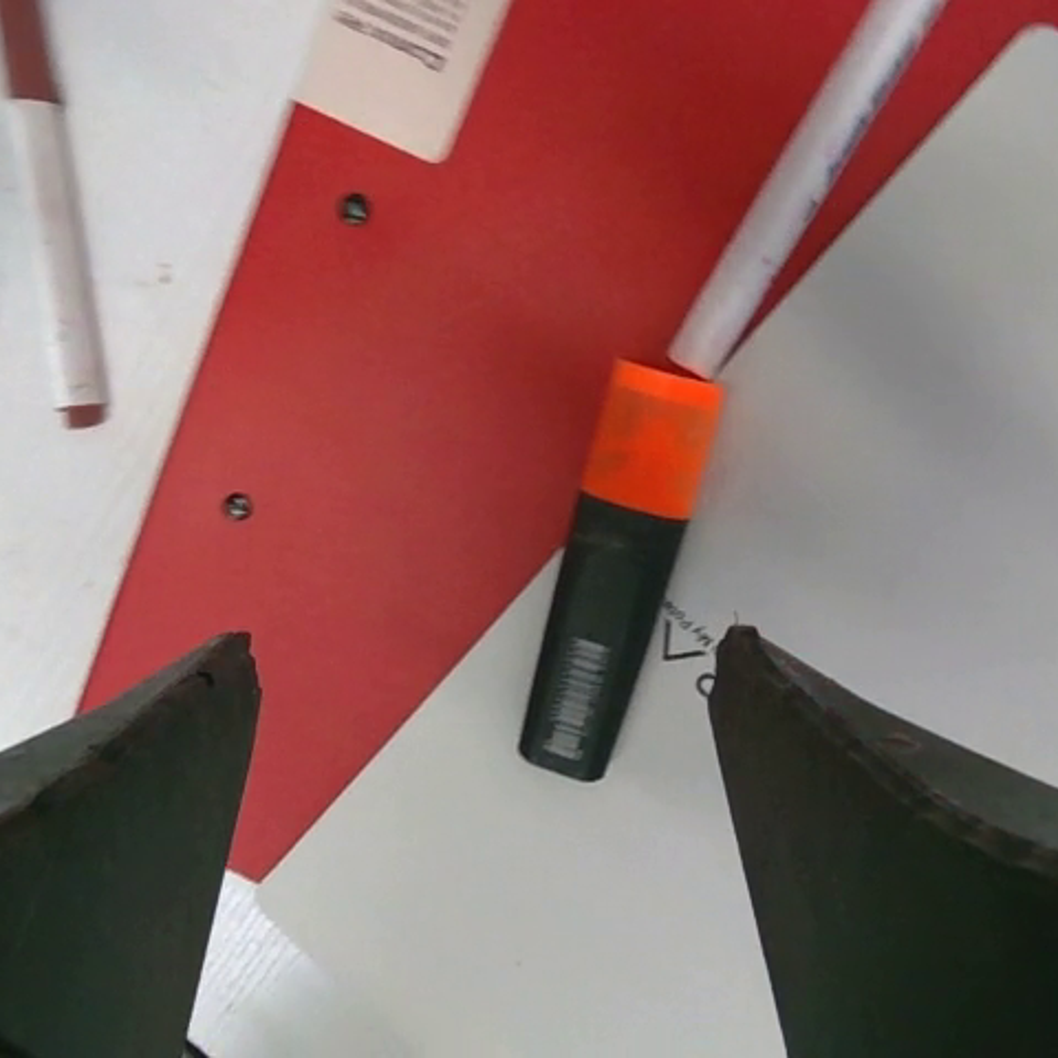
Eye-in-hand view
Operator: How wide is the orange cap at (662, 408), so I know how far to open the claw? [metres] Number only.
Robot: 0.026
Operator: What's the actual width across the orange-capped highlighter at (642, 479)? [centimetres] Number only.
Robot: 2.5
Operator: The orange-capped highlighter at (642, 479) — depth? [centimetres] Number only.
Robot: 22.3
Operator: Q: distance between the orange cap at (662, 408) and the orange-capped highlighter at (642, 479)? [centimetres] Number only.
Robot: 1.7
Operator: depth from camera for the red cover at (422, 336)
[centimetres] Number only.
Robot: 24.2
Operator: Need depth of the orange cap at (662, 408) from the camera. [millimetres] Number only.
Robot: 220
